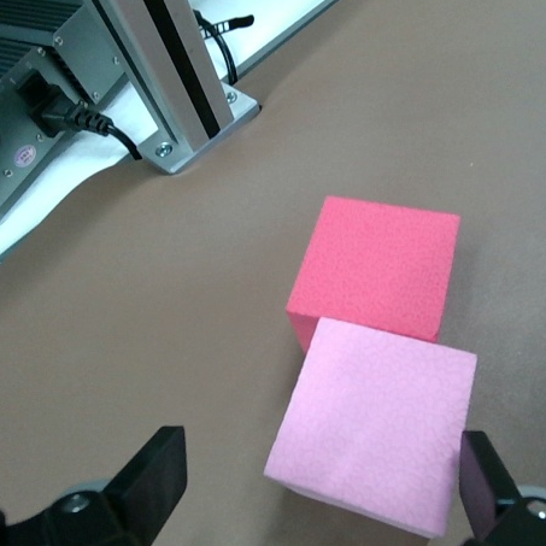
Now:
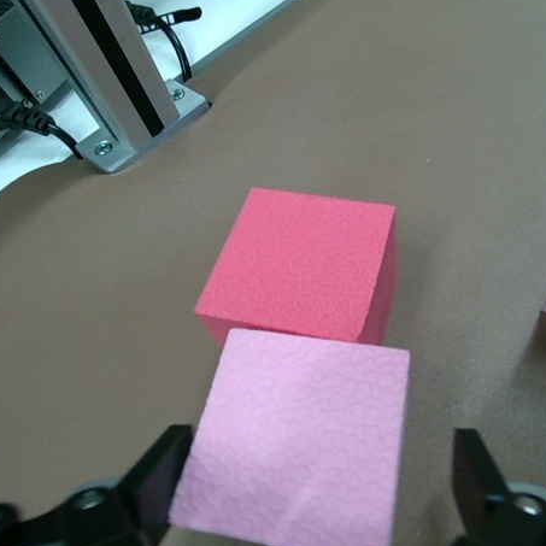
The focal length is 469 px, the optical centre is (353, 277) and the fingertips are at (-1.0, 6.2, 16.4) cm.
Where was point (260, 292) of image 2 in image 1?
[344, 292]
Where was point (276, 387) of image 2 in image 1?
[359, 373]
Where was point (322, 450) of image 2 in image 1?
[396, 431]
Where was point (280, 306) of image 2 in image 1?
[363, 306]
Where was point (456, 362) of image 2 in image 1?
[505, 354]
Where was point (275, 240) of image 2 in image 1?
[353, 245]
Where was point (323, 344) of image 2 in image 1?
[401, 340]
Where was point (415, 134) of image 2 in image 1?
[458, 139]
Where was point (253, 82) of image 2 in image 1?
[300, 85]
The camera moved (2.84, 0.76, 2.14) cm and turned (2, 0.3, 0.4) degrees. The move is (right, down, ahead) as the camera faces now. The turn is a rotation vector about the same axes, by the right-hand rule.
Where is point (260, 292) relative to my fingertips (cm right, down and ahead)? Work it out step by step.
Match in image 1: (344, 292)
Lens distortion: small
With the camera's turn undone = (344, 292) rotated by (-2, -0.3, -0.4) degrees = (342, 308)
Disparity in x = 342 - 260 = 82 px
Pixels from centre = 342 - 353 = -11 px
Depth = (focal length · move right - pixels from centre · move ahead) / disparity = (469 · 2.84 - (-11) · 2.14) / 82 = (1331.96 - (-23.54)) / 82 = 1355.5 / 82 = 16.5 cm
Right of the camera = (x - centre x) · depth / focal length = (260 - 353) · 16.5 / 469 = -3.3 cm
Down from the camera = (y - centre y) · depth / focal length = (292 - 277) · 16.5 / 469 = 0.5 cm
From the fingertips = (right, down, depth) - fingertips = (-3.3, 0.5, 16.5) - (-1.0, 6.2, 16.4) = (-2.3, -5.7, 0.1) cm
Would closing now pinch that exact spot? no
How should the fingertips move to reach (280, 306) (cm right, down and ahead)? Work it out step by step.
Match in image 1: (363, 306)
Lens distortion: small
With the camera's turn undone = (363, 306) rotated by (-2, -0.3, -0.4) degrees = (361, 322)
Disparity in x = 361 - 280 = 81 px
Pixels from centre = 361 - 353 = 8 px
Depth = (focal length · move right - pixels from centre · move ahead) / disparity = (469 · 2.84 - 8 · 2.14) / 81 = (1331.96 - 17.12) / 81 = 1314.84 / 81 = 16.2 cm
Right of the camera = (x - centre x) · depth / focal length = (280 - 353) · 16.2 / 469 = -2.5 cm
Down from the camera = (y - centre y) · depth / focal length = (306 - 277) · 16.2 / 469 = 1.0 cm
From the fingertips = (right, down, depth) - fingertips = (-2.5, 1.0, 16.2) - (-1.0, 6.2, 16.4) = (-1.5, -5.2, -0.2) cm
Would closing now pinch that exact spot? no
